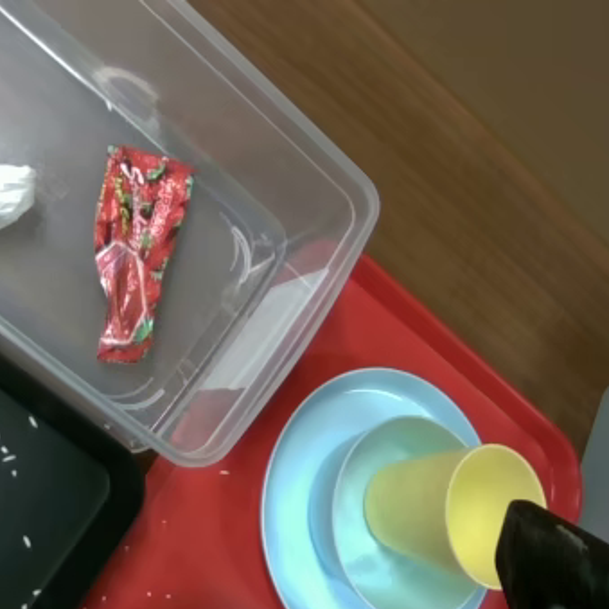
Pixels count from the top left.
Measured left/right from the fingertips, the red tray seen at 185,591 sits 2.0 cm to the left.
Compared with the fingertips, the black tray seen at 69,503 sits off to the side by 8.3 cm to the left.
Horizontally, the red wrapper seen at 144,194 is offset from the gripper to the left.
Only counting the approach direction, the red wrapper is forward of the fingertip plane by 28.6 cm.
